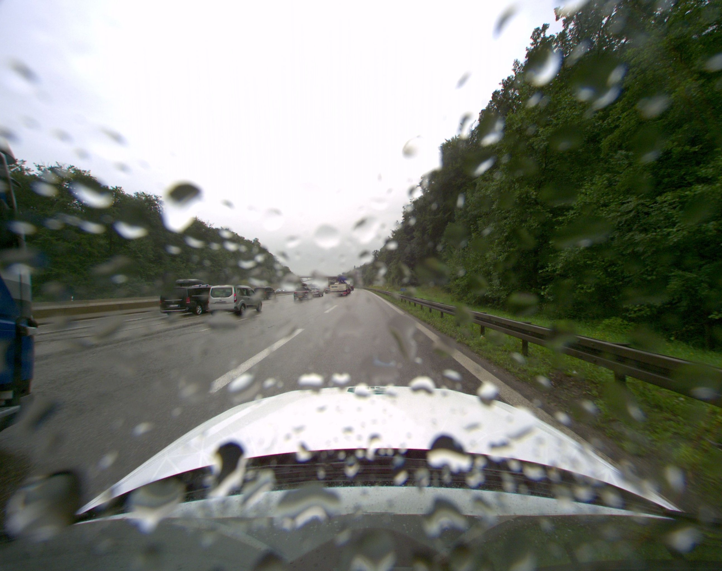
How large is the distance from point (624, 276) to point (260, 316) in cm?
1598

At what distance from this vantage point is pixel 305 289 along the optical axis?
3314cm

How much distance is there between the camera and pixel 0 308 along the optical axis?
2604 mm

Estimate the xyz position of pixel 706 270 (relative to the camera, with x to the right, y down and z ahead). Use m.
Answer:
(7.79, -0.29, 6.18)

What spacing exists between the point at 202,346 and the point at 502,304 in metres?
16.4

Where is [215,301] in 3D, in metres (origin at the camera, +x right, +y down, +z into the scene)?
(-8.32, 0.94, 14.96)

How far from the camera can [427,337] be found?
303 inches

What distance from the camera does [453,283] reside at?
25390mm

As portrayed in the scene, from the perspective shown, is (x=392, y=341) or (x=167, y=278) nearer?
(x=392, y=341)

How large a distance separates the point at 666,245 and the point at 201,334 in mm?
14105

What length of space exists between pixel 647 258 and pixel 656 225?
98 centimetres

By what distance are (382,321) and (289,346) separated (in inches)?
204

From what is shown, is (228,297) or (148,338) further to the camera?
(228,297)

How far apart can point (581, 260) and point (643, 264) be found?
4.95ft

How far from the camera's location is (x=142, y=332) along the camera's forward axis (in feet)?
33.7

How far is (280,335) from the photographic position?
8.56 meters

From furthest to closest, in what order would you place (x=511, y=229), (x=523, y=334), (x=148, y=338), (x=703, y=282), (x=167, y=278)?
1. (x=167, y=278)
2. (x=511, y=229)
3. (x=148, y=338)
4. (x=703, y=282)
5. (x=523, y=334)

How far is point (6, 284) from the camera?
2.65 metres

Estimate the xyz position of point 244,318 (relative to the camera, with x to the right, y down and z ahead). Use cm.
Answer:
(-621, 176, 1382)

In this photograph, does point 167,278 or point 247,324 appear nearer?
point 247,324

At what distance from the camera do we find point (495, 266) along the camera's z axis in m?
14.7

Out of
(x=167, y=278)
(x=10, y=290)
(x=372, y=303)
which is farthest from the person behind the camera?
(x=167, y=278)

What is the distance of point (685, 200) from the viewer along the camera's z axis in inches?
276
